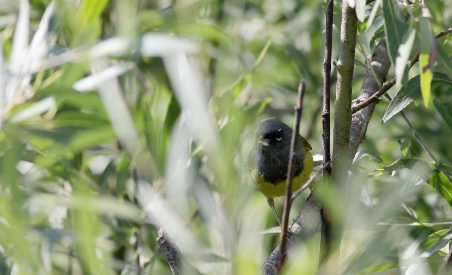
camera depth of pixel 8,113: 74.1 centimetres
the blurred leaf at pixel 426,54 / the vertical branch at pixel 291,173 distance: 15.5 centimetres
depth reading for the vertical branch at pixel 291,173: 54.2 centimetres
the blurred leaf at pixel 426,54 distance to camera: 57.0 centimetres
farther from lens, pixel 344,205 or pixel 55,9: Pixel 55,9
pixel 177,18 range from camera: 82.1 centimetres
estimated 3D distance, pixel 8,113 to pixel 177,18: 23.0 centimetres
